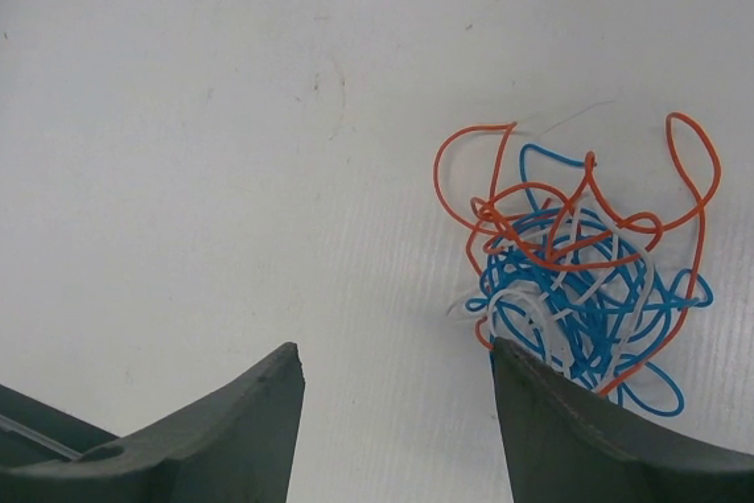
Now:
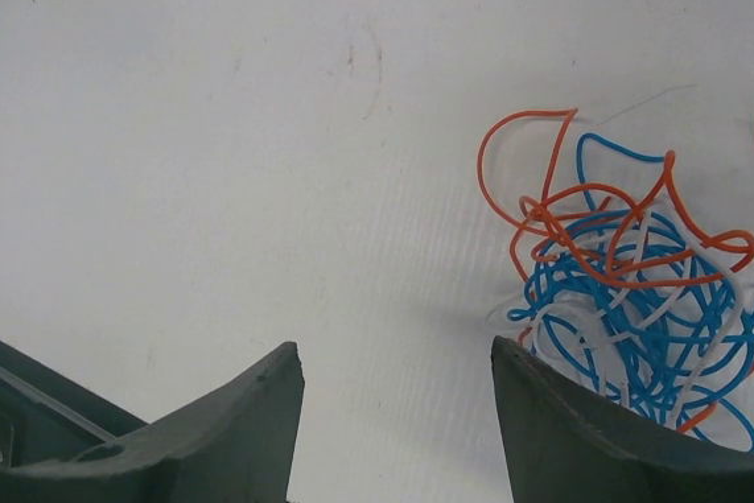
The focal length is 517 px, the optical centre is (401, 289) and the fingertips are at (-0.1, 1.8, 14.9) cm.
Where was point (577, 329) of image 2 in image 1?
[526, 312]
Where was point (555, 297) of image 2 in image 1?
[506, 287]
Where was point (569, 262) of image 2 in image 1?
[517, 254]
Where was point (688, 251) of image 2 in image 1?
[607, 232]
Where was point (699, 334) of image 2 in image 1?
[627, 306]
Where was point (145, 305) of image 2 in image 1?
[122, 323]
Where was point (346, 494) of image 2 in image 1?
[325, 490]
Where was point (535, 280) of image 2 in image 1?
[488, 274]
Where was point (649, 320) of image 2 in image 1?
[584, 296]
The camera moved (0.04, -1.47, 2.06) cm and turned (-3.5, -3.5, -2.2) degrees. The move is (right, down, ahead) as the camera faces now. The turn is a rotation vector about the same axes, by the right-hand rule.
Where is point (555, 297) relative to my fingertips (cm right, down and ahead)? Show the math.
Same point in image 1: (506, 287)
Lens distortion: small
Without the rotation = (506, 287) rotated by (3.5, 3.5, 2.2) degrees = (540, 260)
Shift in y = 260 - 297 = -37 px
Pixels from centre = 260 - 289 = -29 px
Depth = (focal length * move down - pixels from centre * move ahead) / shift = (517 * (-1.47) - (-29) * 2.06) / (-37) = (-759.99 - (-59.74)) / (-37) = -700.25 / (-37) = 18.9 cm
Right of the camera = (x - centre x) * depth / focal length = (555 - 401) * 18.9 / 517 = 5.6 cm
Down from the camera = (y - centre y) * depth / focal length = (297 - 289) * 18.9 / 517 = 0.3 cm
Offset = (right, down, depth) - fingertips = (5.6, 0.3, 18.9) - (-0.1, 1.8, 14.9) = (5.7, -1.5, 4.0) cm
Between the fingers? no
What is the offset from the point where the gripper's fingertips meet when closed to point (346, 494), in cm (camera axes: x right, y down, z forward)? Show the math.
Same point in image 1: (325, 490)
Lens distortion: small
Without the rotation = (325, 490) rotated by (3.5, 3.5, 2.2) degrees = (351, 451)
Shift in y = 451 - 494 = -43 px
Pixels from centre = 451 - 289 = 162 px
Depth = (focal length * move down - pixels from centre * move ahead) / shift = (517 * (-1.47) - 162 * 2.06) / (-43) = (-759.99 - 333.72) / (-43) = -1093.71 / (-43) = 25.4 cm
Right of the camera = (x - centre x) * depth / focal length = (346 - 401) * 25.4 / 517 = -2.7 cm
Down from the camera = (y - centre y) * depth / focal length = (494 - 289) * 25.4 / 517 = 10.1 cm
Offset = (right, down, depth) - fingertips = (-2.7, 10.1, 25.4) - (-0.1, 1.8, 14.9) = (-2.6, 8.3, 10.5) cm
Between the fingers? no
